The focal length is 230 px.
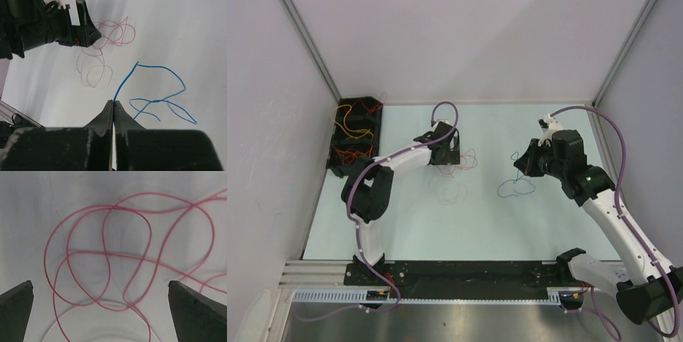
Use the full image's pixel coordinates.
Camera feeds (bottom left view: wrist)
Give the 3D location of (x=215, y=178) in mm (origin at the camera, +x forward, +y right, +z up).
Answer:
(182, 78, 59)

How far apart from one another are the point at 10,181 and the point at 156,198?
11.2 cm

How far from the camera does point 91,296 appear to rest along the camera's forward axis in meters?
0.19

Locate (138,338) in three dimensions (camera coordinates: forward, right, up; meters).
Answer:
(0.206, 0.022, -0.072)

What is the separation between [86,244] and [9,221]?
6.2cm

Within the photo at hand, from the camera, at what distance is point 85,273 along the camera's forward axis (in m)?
0.19

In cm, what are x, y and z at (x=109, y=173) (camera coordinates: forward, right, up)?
(17.5, -0.4, 6.2)

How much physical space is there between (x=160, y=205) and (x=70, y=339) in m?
0.14

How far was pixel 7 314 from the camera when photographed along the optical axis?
10.8cm

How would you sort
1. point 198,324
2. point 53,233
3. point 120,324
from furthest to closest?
point 120,324 → point 53,233 → point 198,324

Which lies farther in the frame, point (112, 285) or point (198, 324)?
point (112, 285)

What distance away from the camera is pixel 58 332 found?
200mm

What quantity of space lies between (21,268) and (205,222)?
5.98 inches

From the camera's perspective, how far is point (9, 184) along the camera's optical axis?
171 millimetres

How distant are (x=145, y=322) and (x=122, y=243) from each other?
0.07 metres

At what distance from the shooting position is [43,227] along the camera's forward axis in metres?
0.18

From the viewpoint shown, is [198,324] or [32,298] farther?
[32,298]

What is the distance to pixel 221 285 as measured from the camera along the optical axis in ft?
0.66

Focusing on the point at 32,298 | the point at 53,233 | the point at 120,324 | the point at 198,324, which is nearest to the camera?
the point at 198,324

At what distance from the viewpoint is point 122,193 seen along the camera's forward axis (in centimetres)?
17.9

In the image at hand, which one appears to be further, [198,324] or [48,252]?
[48,252]

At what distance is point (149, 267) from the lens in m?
0.19

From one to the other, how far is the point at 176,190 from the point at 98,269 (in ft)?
0.28
